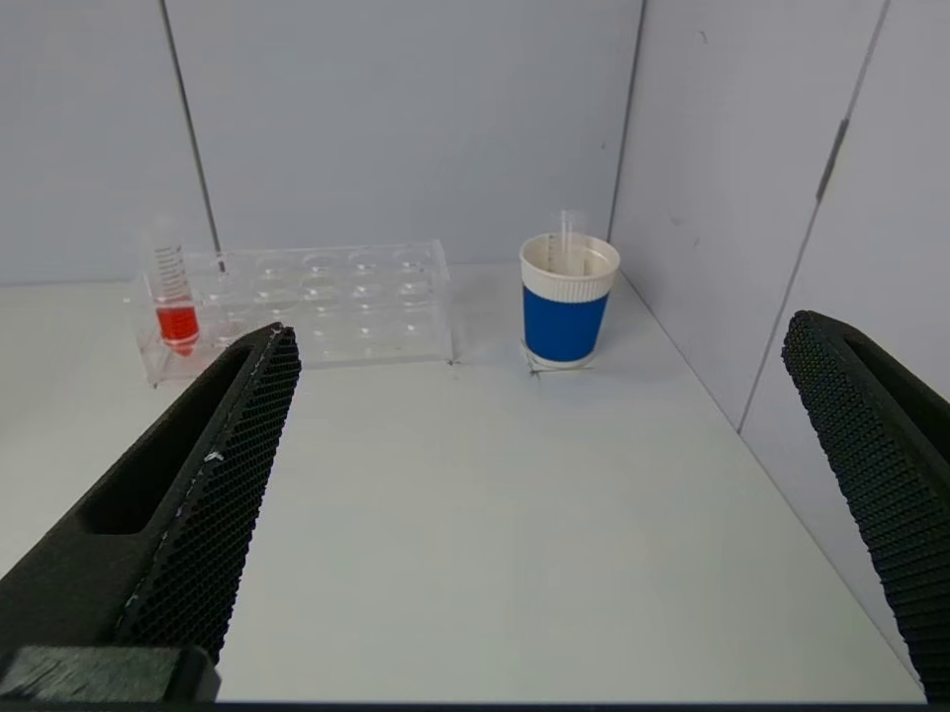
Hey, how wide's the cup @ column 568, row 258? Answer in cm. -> About 6.3 cm.
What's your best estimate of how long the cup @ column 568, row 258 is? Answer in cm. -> About 10.9 cm.
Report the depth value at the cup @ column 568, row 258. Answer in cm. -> About 52.0 cm.
